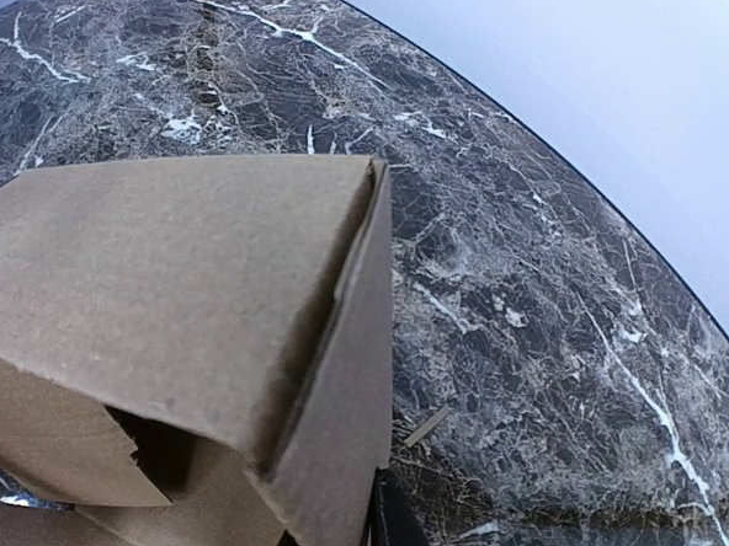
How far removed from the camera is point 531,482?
0.206 meters

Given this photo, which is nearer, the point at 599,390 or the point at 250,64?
the point at 599,390

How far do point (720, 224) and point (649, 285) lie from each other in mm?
98

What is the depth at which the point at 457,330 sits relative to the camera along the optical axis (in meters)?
0.242

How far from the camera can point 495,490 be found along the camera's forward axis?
0.201 meters

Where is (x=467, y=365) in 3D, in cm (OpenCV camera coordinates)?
(5.9, 5.3, 23.2)

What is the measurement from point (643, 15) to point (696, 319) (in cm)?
26.0

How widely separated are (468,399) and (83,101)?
13.94 inches

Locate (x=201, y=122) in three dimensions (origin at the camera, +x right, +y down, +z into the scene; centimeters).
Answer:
(-11.8, -10.9, 27.7)

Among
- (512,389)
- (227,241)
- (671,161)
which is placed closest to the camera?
(227,241)

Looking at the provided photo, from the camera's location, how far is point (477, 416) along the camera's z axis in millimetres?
219

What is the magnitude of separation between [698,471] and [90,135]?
1.709 feet

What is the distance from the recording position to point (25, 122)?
248 millimetres

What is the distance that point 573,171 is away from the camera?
0.339m

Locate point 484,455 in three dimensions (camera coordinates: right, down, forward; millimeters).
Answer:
(66, 99, 209)

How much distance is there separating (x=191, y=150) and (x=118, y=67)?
0.446 ft

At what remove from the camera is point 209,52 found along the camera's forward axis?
0.318m

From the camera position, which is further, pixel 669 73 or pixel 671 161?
pixel 671 161

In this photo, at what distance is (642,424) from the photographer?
23.6cm

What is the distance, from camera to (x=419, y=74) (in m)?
0.355

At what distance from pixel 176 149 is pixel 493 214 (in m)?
0.226

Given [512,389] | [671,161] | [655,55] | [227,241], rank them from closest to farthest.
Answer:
[227,241] → [512,389] → [655,55] → [671,161]

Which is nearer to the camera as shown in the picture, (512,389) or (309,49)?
(512,389)
